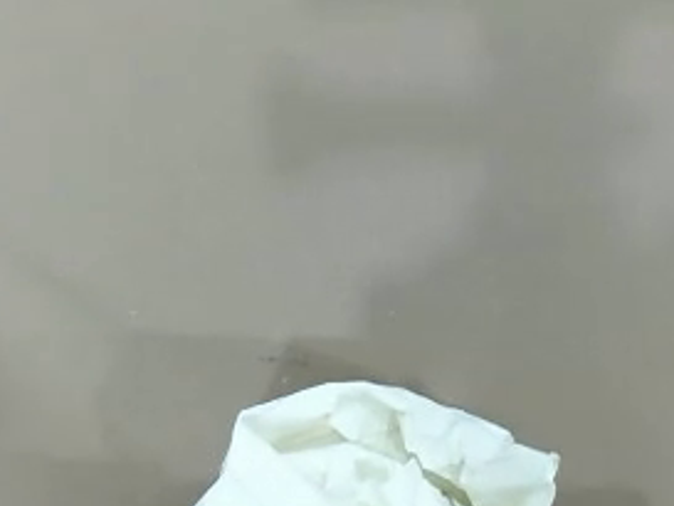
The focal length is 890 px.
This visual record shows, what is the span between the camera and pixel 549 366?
142 millimetres

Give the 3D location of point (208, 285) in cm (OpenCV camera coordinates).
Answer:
(-2.2, 0.5, 15.0)

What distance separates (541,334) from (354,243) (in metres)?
0.034

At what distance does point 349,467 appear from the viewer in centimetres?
12.8

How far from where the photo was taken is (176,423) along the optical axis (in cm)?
15.5

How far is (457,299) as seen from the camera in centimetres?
14.3

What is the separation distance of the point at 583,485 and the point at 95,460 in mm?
88

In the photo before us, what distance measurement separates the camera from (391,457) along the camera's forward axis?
0.440 ft

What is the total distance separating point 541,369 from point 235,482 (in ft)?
0.175

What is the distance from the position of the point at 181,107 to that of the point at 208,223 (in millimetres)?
20

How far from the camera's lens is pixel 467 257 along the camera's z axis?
142mm

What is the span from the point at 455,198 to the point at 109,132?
59 mm

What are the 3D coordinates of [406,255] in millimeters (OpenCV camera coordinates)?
(11, 0, 144)

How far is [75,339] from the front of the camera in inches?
6.13

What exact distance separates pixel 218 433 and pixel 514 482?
0.053 meters

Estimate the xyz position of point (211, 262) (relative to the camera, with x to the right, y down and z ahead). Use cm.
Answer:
(-2.1, 0.2, 14.9)

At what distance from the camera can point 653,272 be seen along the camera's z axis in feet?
0.451

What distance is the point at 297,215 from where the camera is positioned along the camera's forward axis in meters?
0.146
